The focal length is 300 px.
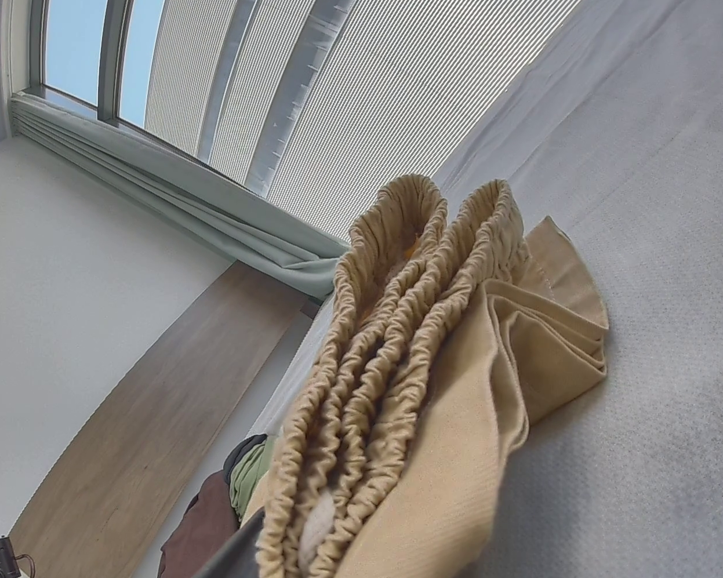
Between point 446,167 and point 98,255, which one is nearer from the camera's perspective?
point 446,167

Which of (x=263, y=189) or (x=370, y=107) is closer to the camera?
(x=370, y=107)

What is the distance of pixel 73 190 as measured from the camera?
1.18 m

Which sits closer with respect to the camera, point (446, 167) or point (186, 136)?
point (446, 167)

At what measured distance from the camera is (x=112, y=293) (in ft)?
3.22

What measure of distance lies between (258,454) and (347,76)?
44.00 inches

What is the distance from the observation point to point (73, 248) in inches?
39.40

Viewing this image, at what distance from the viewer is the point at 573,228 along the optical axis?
147 millimetres

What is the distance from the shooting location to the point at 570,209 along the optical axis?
16.0 centimetres

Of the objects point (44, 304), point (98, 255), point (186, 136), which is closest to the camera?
point (44, 304)

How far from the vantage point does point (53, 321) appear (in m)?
0.78

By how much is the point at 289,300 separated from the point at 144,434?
2.708 feet

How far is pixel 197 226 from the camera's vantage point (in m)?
1.23

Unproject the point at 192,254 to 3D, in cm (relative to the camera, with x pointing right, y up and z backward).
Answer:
(-78.4, 18.8, -128.9)

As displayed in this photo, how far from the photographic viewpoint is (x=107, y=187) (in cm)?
129.9

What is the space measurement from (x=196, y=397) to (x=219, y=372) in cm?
13.0

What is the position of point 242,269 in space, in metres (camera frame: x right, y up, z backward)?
(-0.544, 0.100, -1.332)

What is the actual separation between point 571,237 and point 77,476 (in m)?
1.16

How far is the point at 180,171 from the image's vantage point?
1.15 meters

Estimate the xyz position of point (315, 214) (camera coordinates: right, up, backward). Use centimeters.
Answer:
(-18.3, 30.8, -123.7)

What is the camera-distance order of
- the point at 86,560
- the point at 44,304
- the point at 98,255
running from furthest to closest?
1. the point at 98,255
2. the point at 44,304
3. the point at 86,560

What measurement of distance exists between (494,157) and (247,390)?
3.284 ft

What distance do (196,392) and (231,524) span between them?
704mm
